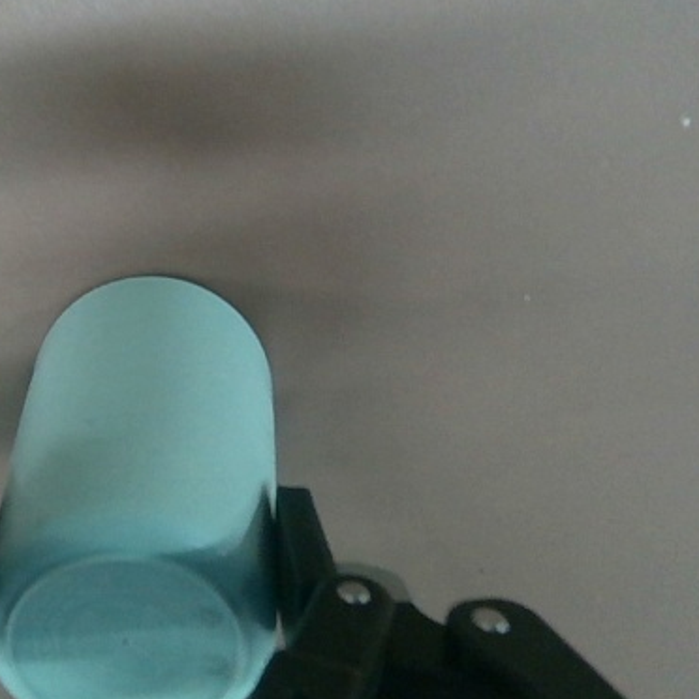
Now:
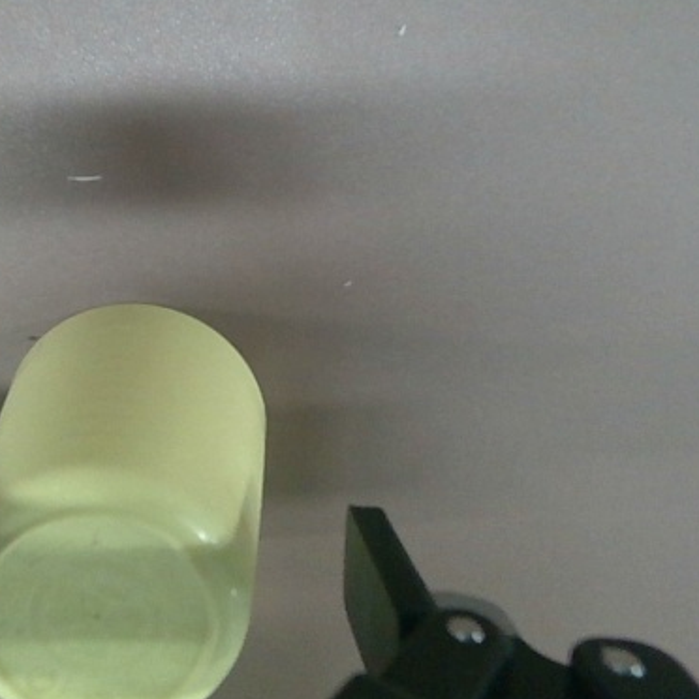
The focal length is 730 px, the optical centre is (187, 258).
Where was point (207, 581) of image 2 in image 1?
moved
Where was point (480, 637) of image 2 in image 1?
on the gripper
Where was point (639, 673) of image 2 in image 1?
on the gripper
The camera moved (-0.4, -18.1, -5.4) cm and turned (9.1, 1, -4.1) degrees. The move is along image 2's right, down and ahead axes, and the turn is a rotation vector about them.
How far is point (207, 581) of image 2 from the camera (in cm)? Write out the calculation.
Same point in image 1: it moved, so can't triangulate
Depth by eye ≈ 13.0 cm
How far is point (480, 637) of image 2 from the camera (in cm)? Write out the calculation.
Same point in image 1: it moves with the camera, so can't triangulate
Depth by eye ≈ 10.2 cm
